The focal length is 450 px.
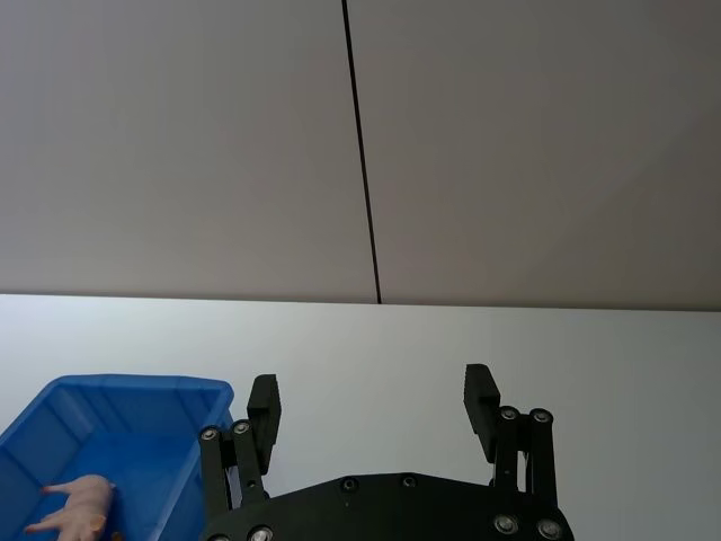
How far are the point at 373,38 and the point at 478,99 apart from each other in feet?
0.355

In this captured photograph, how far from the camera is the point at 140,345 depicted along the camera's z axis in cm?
54.2

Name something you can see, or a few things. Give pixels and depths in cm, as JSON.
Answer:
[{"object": "pale doll", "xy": [73, 500], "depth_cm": 33.1}]

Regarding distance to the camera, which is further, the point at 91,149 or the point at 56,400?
the point at 91,149

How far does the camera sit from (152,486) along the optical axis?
0.377 metres

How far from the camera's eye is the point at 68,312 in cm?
61.8

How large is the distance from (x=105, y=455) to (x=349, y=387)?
236mm

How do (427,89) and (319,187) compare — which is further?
(319,187)

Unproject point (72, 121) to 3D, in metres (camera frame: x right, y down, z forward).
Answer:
(-0.323, -0.170, 0.497)

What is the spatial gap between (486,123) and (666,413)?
297 millimetres

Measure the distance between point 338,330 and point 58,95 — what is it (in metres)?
0.405

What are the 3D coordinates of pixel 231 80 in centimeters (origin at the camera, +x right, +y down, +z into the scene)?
(-12.5, -18.8, 43.6)

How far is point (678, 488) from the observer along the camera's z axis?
1.057ft

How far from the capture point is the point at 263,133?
461 mm

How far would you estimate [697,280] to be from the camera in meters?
0.453

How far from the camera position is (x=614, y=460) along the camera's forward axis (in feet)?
1.134

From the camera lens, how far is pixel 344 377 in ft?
1.509

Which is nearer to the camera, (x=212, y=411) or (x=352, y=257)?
(x=212, y=411)
